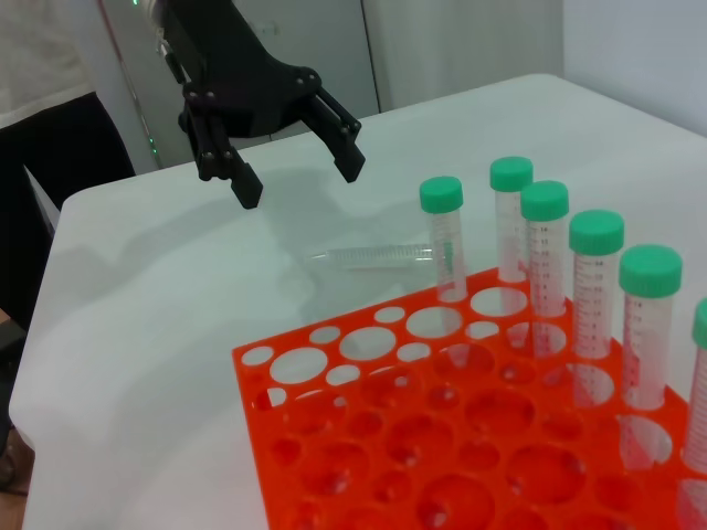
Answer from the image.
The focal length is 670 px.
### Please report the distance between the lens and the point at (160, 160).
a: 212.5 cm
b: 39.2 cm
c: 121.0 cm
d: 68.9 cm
a

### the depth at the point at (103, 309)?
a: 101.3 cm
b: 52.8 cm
b

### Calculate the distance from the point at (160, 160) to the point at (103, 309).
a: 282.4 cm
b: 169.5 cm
b

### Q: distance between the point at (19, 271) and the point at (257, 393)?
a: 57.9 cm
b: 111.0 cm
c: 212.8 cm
b

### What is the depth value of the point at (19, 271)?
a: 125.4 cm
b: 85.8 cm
a

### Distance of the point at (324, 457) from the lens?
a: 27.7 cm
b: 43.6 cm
a

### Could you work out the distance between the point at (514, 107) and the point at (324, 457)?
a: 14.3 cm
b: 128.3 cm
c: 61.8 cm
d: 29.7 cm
c

